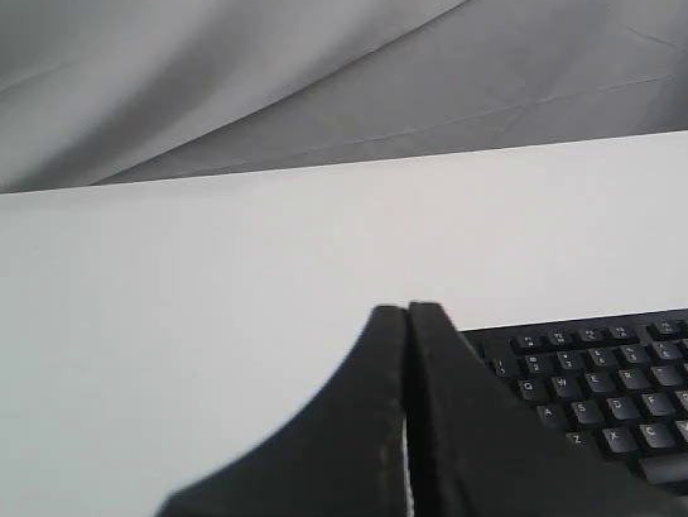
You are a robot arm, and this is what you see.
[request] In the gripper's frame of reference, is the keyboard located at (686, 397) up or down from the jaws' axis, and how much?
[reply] 14.0 cm down
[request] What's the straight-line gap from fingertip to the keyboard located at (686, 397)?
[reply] about 27.1 cm
